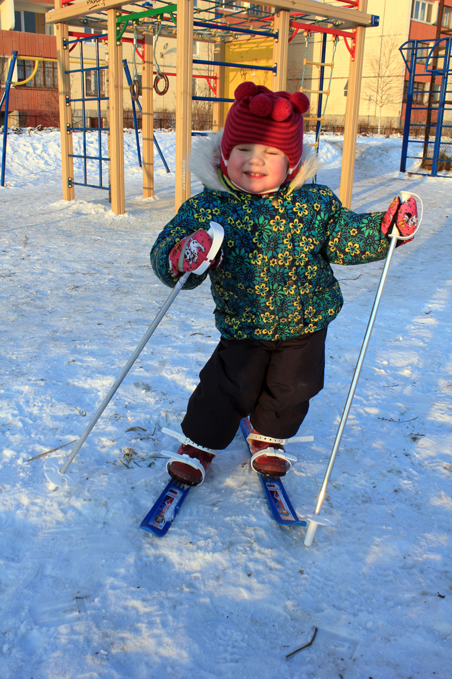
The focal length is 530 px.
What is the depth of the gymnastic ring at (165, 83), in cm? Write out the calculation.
Edges: (161, 72), (161, 95)
Physical span ≈ 31.5 cm
Span in the image = 95 - 72 = 23 px
Depth = focal length × physical span / span in the image = 530 × 31.5 / 23 = 725.9 cm
